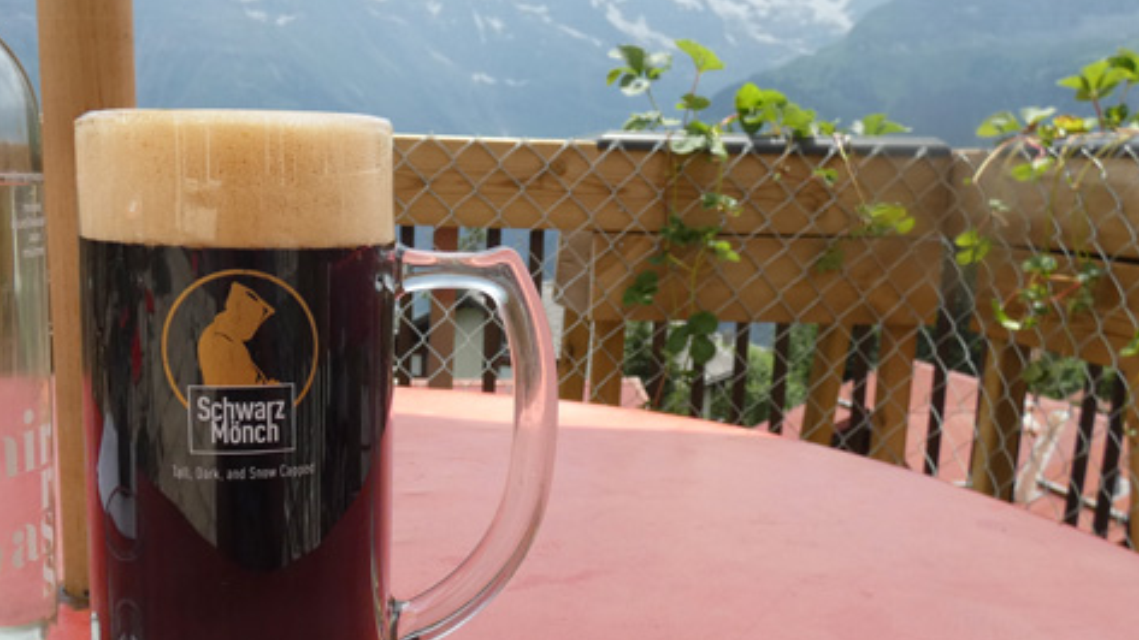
**At what distance from the camera does the glass mug handle appear in inches? Digits only.**
15.4

**At what distance from the camera does the beer foam head appear in inches? Digits only.**
12.7

**At what distance from the camera does the beer mug appear in inches? Digits only.**
13.1

**At what distance from the camera does the spot at (157, 576) appear in inches? Digits only.**
13.5

